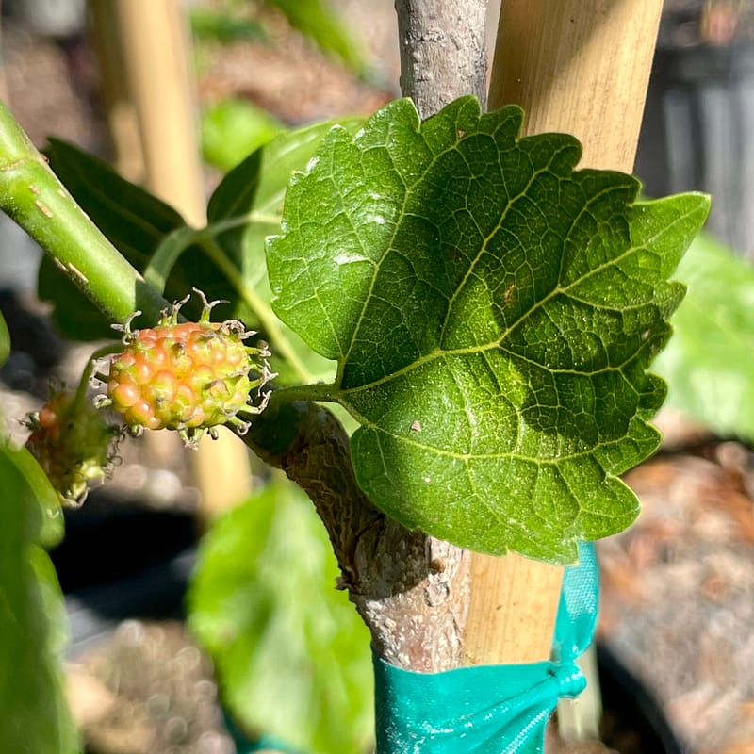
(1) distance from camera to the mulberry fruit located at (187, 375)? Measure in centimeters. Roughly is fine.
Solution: 12
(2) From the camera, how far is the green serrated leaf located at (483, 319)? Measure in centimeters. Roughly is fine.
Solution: 12
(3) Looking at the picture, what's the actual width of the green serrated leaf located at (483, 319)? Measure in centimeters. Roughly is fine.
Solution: 4
